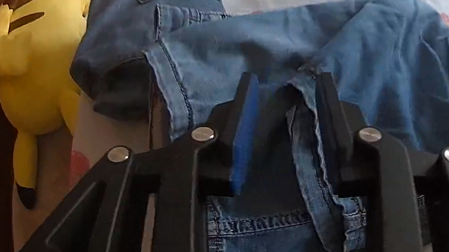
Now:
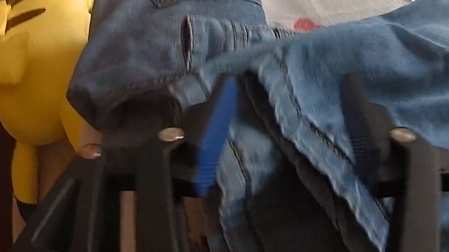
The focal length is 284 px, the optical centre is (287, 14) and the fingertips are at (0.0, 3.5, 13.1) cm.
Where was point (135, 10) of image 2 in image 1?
[123, 5]
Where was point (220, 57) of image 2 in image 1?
[178, 29]
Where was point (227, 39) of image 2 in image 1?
[184, 19]
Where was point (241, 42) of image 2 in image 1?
[195, 21]
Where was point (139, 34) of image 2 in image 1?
[126, 22]
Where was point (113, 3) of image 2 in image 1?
[106, 0]
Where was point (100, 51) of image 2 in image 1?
[95, 36]
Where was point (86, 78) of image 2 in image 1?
[86, 54]
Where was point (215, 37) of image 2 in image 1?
[176, 17]
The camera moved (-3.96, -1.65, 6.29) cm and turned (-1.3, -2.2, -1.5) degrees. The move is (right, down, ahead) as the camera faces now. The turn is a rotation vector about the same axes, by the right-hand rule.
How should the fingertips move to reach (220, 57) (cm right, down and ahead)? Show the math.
Match in image 1: (178, 29)
Lens distortion: small
With the camera's turn undone = (178, 29) rotated by (1.3, 2.2, 1.5) degrees = (190, 20)
Shift in y = 20 - 57 = -37 px
Pixels from centre = 20 - 14 = 6 px
Depth = (focal length * move down - pixels from centre * move ahead) / shift = (284 * (-1.65) - 6 * 6.29) / (-37) = (-468.6 - 37.74) / (-37) = -506.34 / (-37) = 13.7 cm
Right of the camera = (x - centre x) * depth / focal length = (220 - 287) * 13.7 / 284 = -3.2 cm
Down from the camera = (y - centre y) * depth / focal length = (57 - 14) * 13.7 / 284 = 2.1 cm
Offset = (right, down, depth) - fingertips = (-3.2, 2.1, 13.7) - (0.0, 3.5, 13.1) = (-3.2, -1.4, 0.6) cm
Would the fingertips close on that exact spot? maybe
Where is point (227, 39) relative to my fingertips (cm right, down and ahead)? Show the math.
Match in image 1: (184, 19)
Lens distortion: too large to triangulate
Estimated depth ~ 15.6 cm
Right of the camera = (x - centre x) * depth / focal length = (227 - 287) * 15.6 / 284 = -3.3 cm
Down from the camera = (y - centre y) * depth / focal length = (39 - 14) * 15.6 / 284 = 1.4 cm
Offset = (right, down, depth) - fingertips = (-3.3, 1.4, 15.6) - (0.0, 3.5, 13.1) = (-3.3, -2.1, 2.5) cm
Would the fingertips close on that exact spot? no
